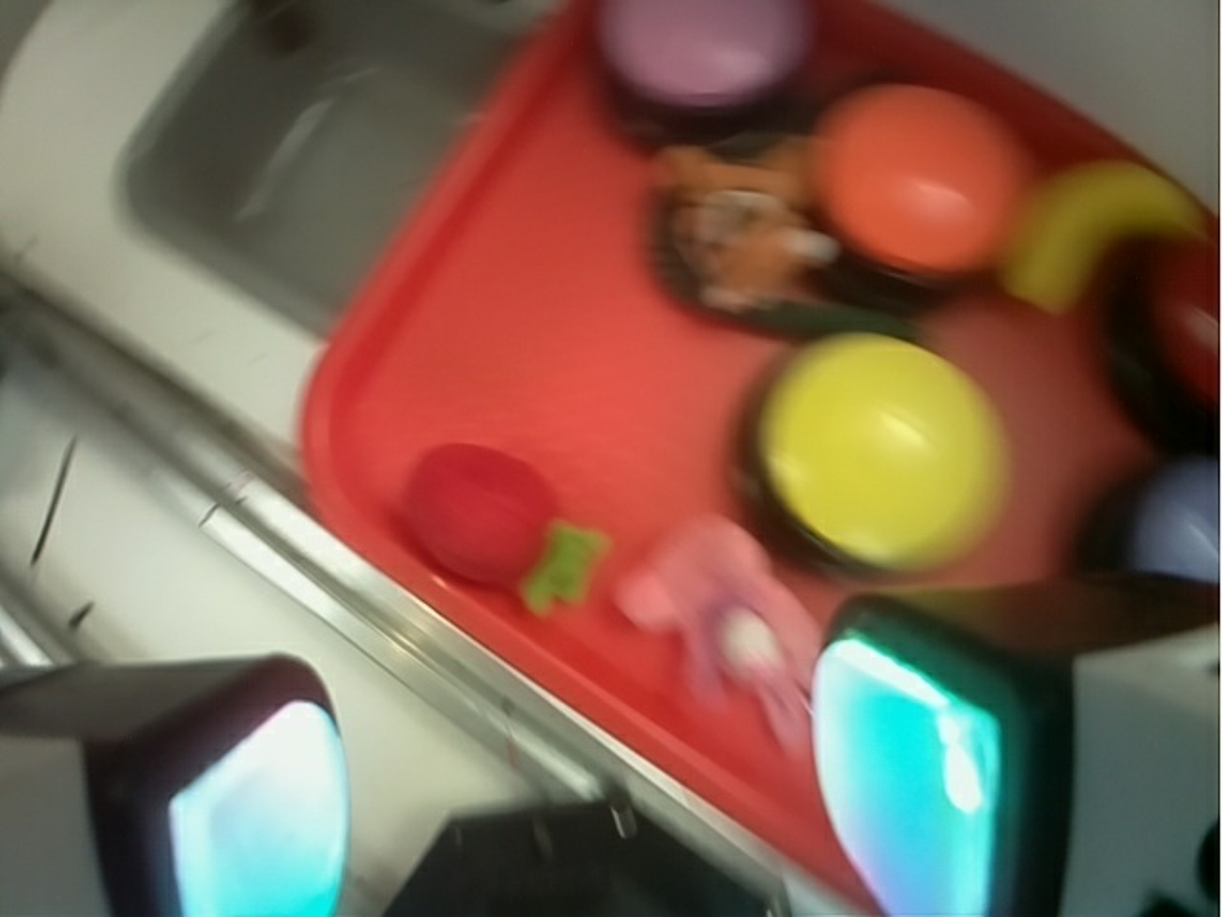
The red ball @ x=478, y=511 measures 50 mm across.
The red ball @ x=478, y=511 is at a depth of 203 mm.
